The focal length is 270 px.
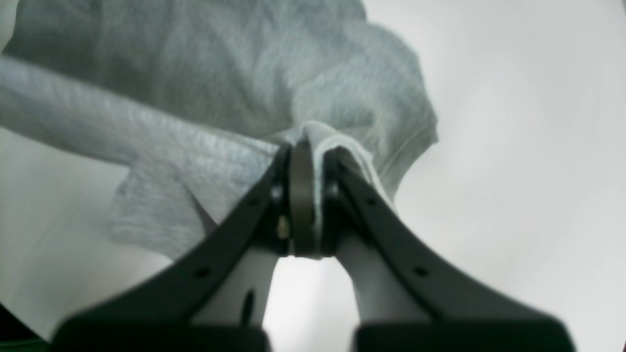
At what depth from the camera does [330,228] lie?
98mm

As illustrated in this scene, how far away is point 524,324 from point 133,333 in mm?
54

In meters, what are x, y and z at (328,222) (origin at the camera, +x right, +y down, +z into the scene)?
(0.005, 0.017, 0.097)

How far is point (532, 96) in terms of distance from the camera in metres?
0.316

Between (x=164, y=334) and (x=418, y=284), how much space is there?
45 mm

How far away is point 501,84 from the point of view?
0.317 m

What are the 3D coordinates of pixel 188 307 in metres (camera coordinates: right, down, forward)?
(-0.023, 0.024, 0.048)

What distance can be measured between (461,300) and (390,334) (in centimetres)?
2.1

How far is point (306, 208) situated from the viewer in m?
0.092

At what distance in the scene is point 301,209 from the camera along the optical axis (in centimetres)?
9.2

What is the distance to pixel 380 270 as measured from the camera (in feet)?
0.216

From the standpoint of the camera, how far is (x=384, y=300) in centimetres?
6.6

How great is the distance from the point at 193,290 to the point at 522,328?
0.180 feet

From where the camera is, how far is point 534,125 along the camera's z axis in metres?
0.314

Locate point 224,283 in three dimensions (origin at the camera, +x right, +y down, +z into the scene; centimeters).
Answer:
(-1.9, 2.3, 5.6)

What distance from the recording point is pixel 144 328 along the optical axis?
37 millimetres
